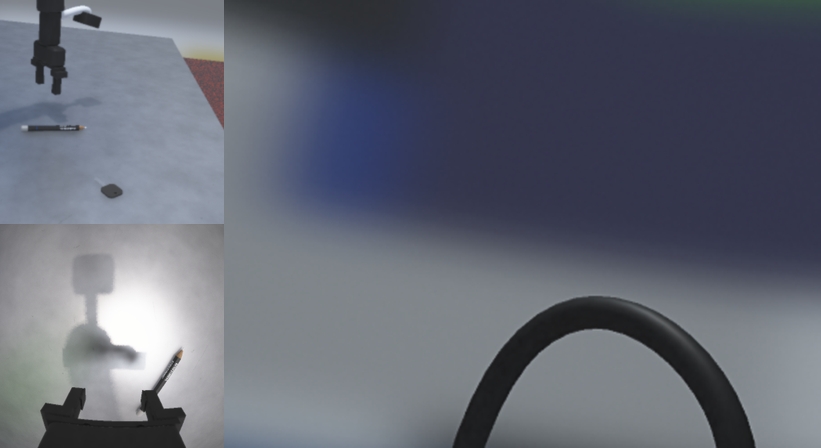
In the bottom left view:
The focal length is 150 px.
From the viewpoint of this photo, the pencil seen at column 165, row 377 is 19 centimeters away.
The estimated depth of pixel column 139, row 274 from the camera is 17 centimeters.
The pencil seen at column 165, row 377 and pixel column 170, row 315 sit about 8 centimeters from each other.
